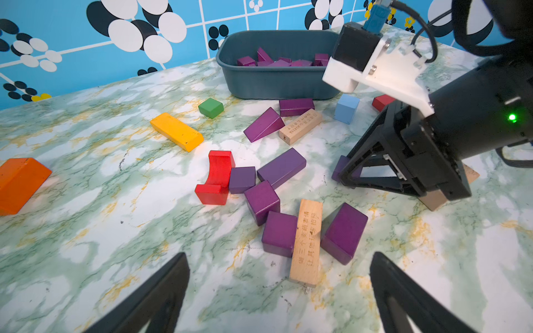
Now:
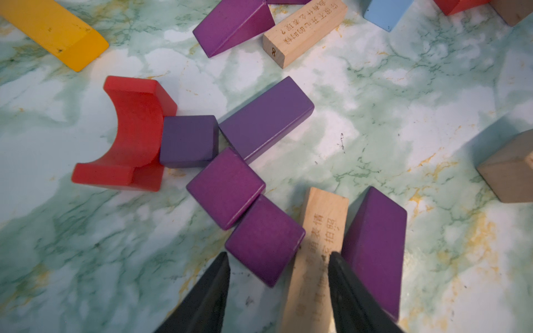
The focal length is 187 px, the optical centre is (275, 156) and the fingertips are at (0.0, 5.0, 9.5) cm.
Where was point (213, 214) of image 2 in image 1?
[254, 209]
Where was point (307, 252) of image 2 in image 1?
[302, 230]
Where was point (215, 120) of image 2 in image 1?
[255, 169]
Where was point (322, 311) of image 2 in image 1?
[313, 260]
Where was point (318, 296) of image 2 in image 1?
[310, 252]
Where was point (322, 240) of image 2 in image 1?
[309, 224]
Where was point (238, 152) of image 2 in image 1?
[268, 181]
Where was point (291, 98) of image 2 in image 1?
[293, 157]
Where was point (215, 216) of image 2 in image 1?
[255, 210]
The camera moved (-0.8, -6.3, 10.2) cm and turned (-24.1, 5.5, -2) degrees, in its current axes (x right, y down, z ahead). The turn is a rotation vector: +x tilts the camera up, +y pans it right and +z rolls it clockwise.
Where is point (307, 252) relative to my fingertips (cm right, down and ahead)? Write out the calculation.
In image 1: (302, 230)
Lens distortion: small
Without the rotation = (302, 230) rotated by (24.1, -5.5, 2) degrees = (281, 148)
Parallax in y = 148 - 252 = -104 px
Pixels from centre = 148 - 156 = -8 px
Depth = (focal length · move down - pixels from centre · move ahead) / parallax = (187 · (-6.3) - (-8) · 10.2) / (-104) = (-1178.1 - (-81.6)) / (-104) = -1096.5 / (-104) = 10.5 cm
Right of the camera ≈ 1.8 cm
Down from the camera ≈ 5.1 cm
Offset = (right, down, depth) - fingertips = (1.8, 5.1, 10.5) - (0.0, 5.0, 9.5) = (1.8, 0.1, 1.0) cm
Would the fingertips close on that exact spot? maybe
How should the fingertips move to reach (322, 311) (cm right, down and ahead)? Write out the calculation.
In image 1: (313, 260)
Lens distortion: small
Without the rotation = (313, 260) rotated by (24.1, -5.5, 2) degrees = (289, 172)
Parallax in y = 172 - 311 = -139 px
Pixels from centre = 172 - 156 = 16 px
Depth = (focal length · move down - pixels from centre · move ahead) / parallax = (187 · (-6.3) - 16 · 10.2) / (-139) = (-1178.1 - 163.2) / (-139) = -1341.3 / (-139) = 9.6 cm
Right of the camera ≈ 2.4 cm
Down from the camera ≈ 7.5 cm
Offset = (right, down, depth) - fingertips = (2.4, 7.5, 9.6) - (0.0, 5.0, 9.5) = (2.4, 2.5, 0.1) cm
Would the fingertips close on that exact spot? no
